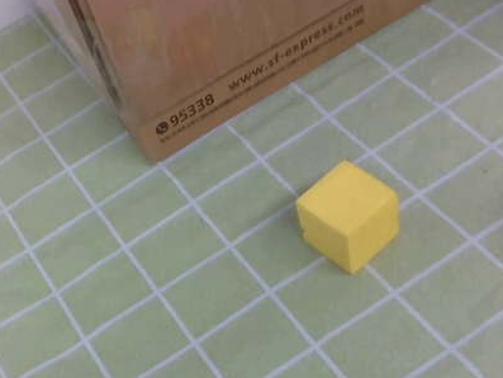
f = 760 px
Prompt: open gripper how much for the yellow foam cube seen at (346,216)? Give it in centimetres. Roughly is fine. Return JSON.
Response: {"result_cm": 5}

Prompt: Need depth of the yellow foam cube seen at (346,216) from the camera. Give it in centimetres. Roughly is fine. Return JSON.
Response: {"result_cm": 38}

